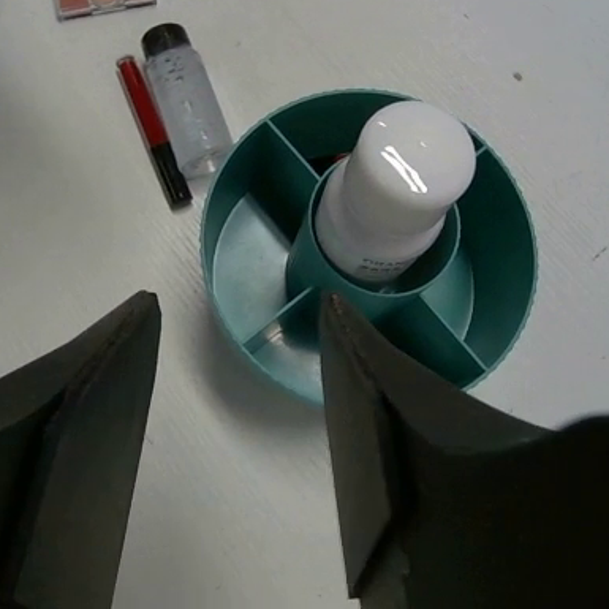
**Would someone who claims the round teal plastic holder at pixel x=456, y=309 lies left of the image centre be mistaken?**
Yes.

**Compared with the left side of the image, does the right side show less or more of the round teal plastic holder at pixel x=456, y=309?**
More.

